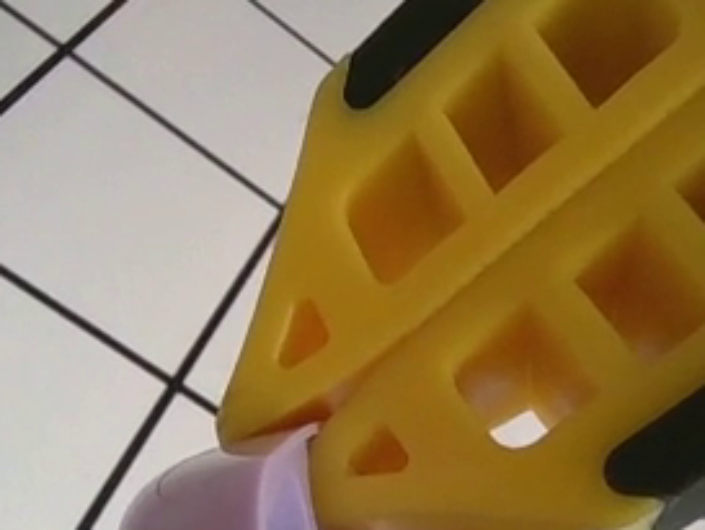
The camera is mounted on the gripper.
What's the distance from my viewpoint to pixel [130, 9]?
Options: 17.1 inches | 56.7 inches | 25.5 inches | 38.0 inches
17.1 inches
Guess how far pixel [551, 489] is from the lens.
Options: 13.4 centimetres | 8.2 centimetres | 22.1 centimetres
8.2 centimetres
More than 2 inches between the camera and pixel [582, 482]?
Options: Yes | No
Yes
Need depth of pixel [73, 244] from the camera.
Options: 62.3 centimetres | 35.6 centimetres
35.6 centimetres
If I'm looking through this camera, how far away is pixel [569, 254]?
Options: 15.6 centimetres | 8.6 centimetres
8.6 centimetres
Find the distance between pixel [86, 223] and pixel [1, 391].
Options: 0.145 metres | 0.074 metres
0.074 metres
